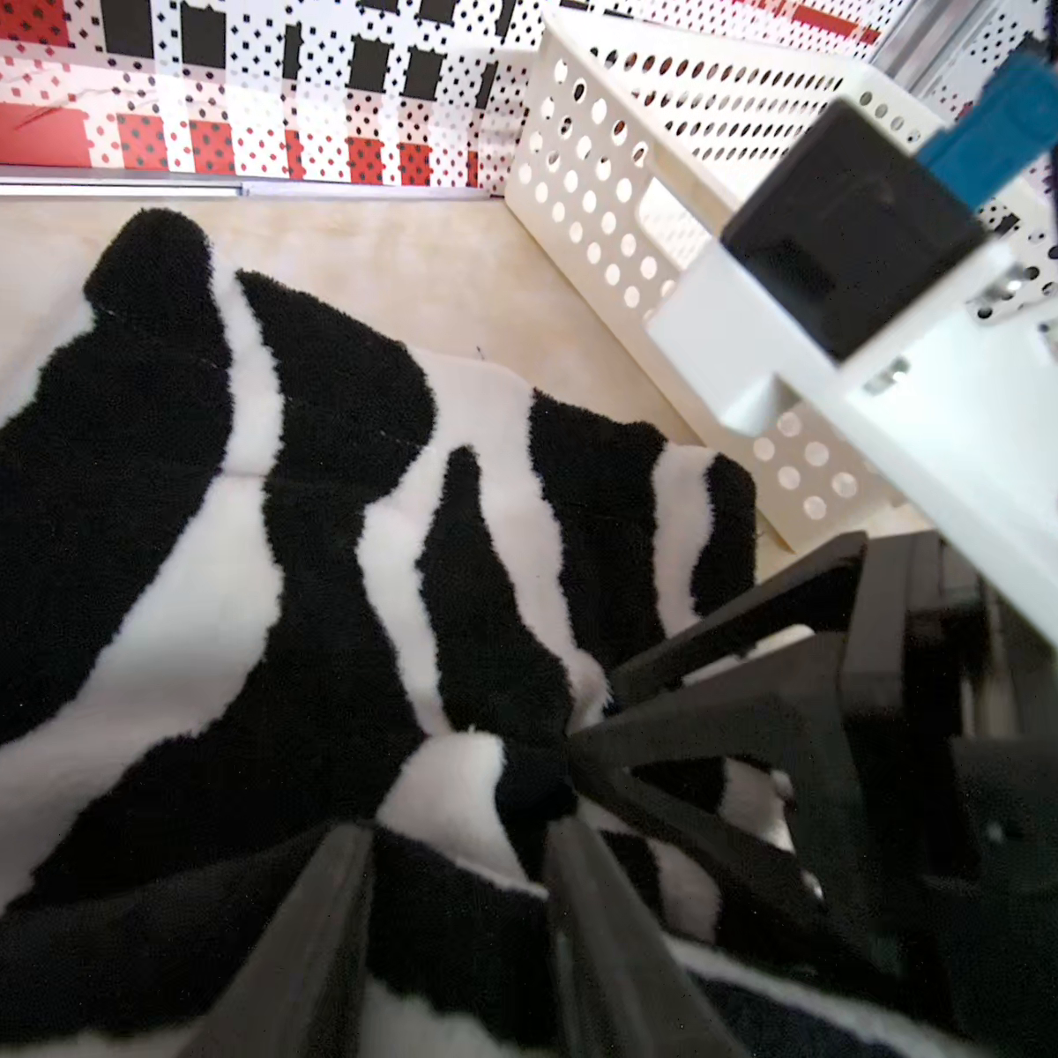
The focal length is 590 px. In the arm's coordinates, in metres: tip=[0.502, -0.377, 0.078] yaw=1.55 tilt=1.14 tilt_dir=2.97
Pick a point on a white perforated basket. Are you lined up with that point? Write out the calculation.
White perforated basket: at (635, 145)
Going straight down, the gripper lands at: (393, 894)
Error right in the image ≈ 0.076 m
Error up in the image ≈ 0.252 m
Image right, in the arm's axes = (cos(yaw), sin(yaw)) = (cos(1.55), sin(1.55)) = (0.021, 1.000)
Image up, in the arm's axes = (-sin(yaw), cos(yaw)) = (-1.000, 0.021)
Move = error right × image right + error up × image up = 0.076 × (0.021, 1.000) + 0.252 × (-1.000, 0.021) = (-0.250, 0.081) m
Goal = tip + move = (0.502, -0.377) + (-0.250, 0.081) = (0.252, -0.296) m
Length of the move = √((-0.250)² + 0.081²) = 0.263 m
Lined up (within 0.02 m)? 0.263 ≥ 0.02, so no
